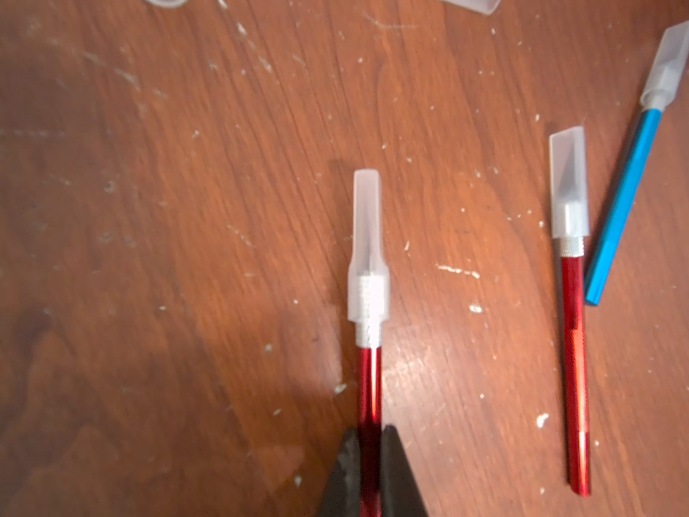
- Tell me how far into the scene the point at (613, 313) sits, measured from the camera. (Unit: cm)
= 13.4
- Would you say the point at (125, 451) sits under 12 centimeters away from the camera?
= Yep.
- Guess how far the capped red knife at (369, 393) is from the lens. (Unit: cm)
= 8.8
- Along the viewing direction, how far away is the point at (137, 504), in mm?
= 84
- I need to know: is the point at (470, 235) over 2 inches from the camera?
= Yep.
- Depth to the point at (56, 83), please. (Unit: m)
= 0.083
